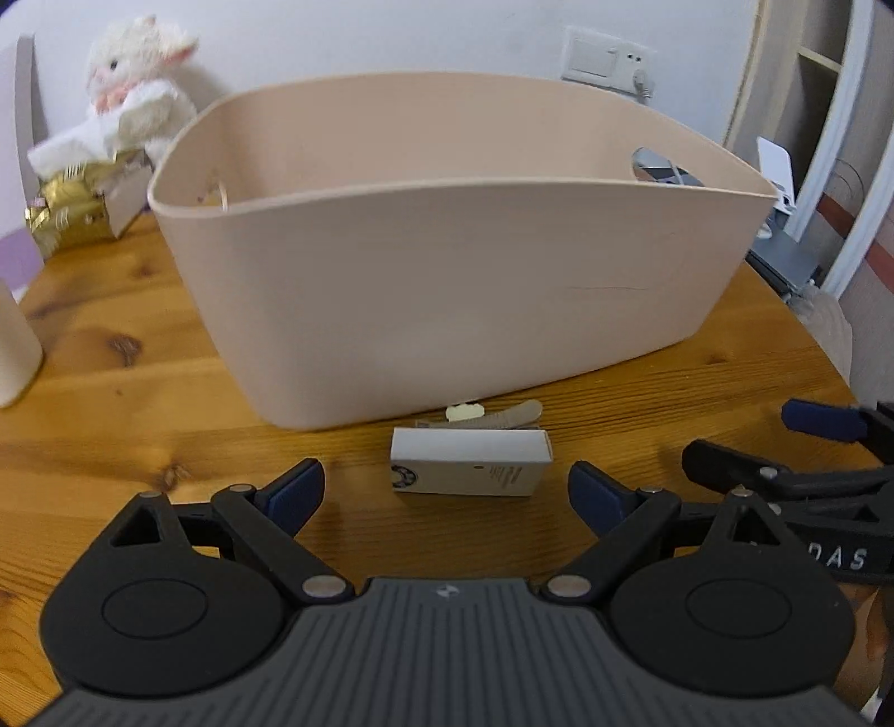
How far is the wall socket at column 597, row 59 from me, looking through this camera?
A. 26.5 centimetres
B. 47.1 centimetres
B. 47.1 centimetres
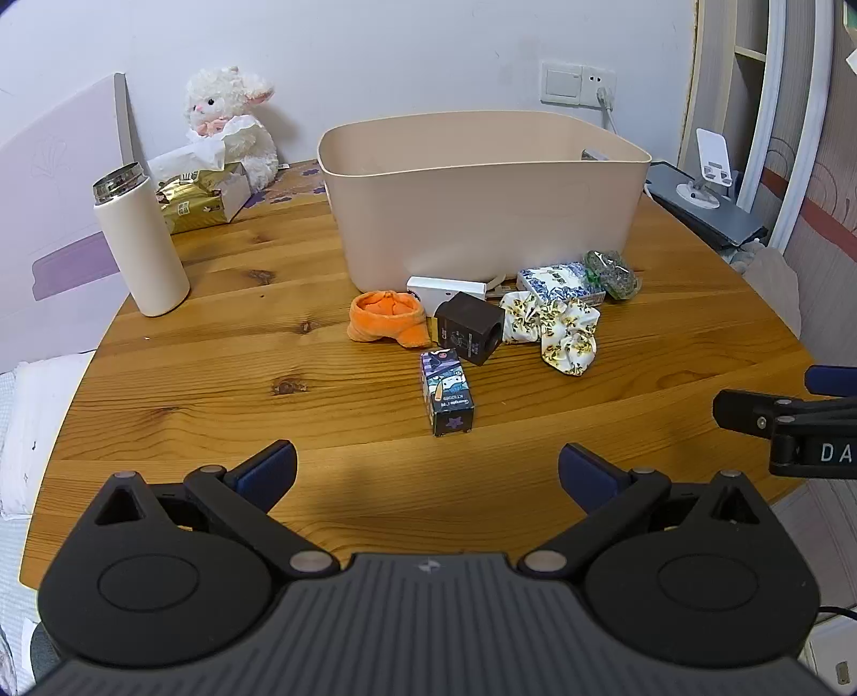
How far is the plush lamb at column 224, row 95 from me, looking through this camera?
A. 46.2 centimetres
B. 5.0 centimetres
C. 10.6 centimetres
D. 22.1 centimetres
A. 46.2 centimetres
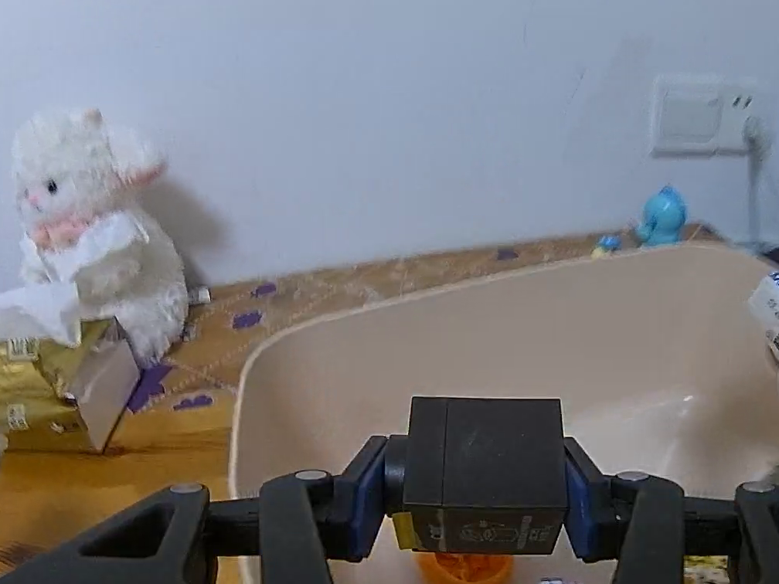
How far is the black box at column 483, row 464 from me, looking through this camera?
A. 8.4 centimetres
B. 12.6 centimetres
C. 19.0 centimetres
B. 12.6 centimetres
